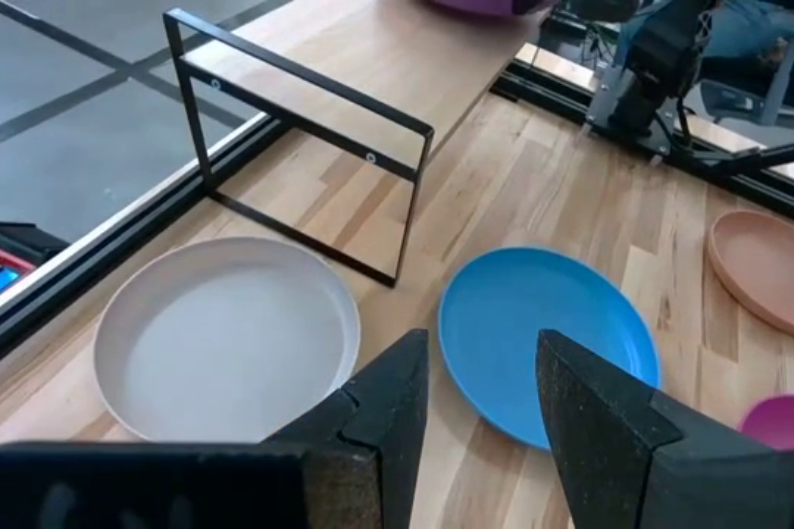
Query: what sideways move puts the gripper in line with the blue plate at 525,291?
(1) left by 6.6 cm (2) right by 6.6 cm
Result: (2)
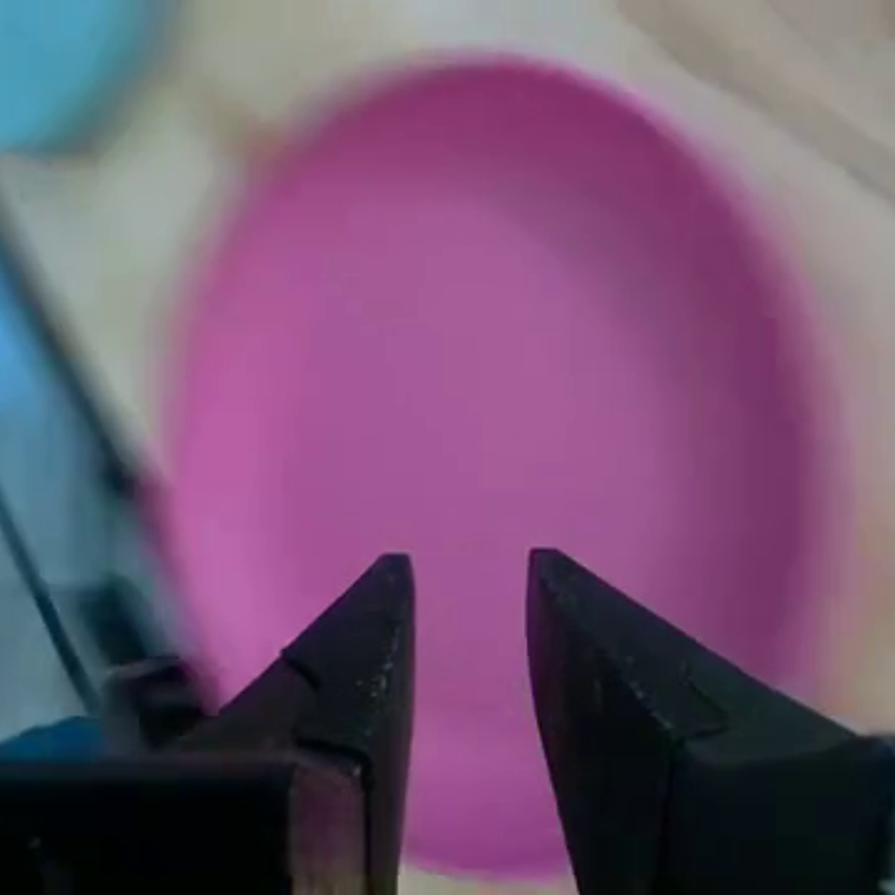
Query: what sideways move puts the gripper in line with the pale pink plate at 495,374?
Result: Right by 1.7 cm.
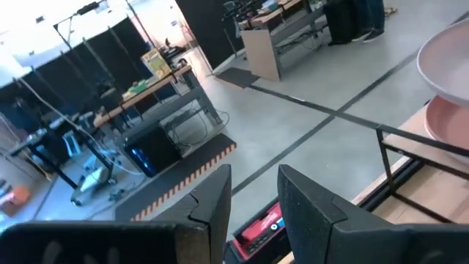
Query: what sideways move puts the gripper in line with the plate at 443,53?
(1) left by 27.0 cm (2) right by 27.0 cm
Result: (2)
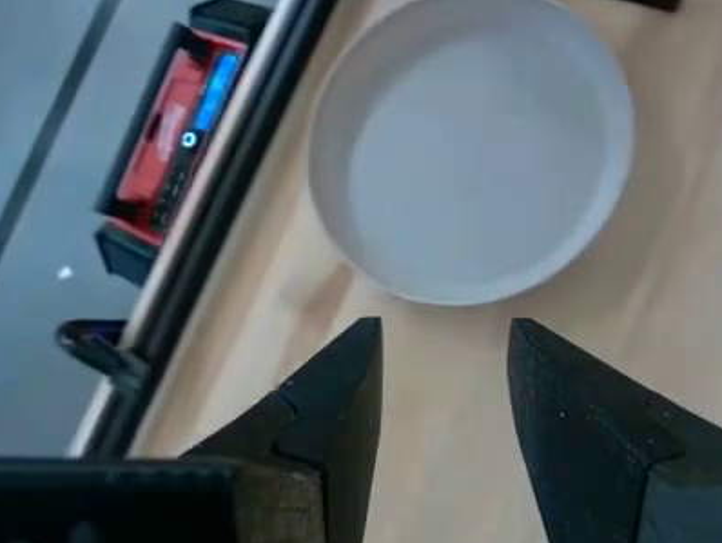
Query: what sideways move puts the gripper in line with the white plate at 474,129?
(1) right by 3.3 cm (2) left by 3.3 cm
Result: (1)
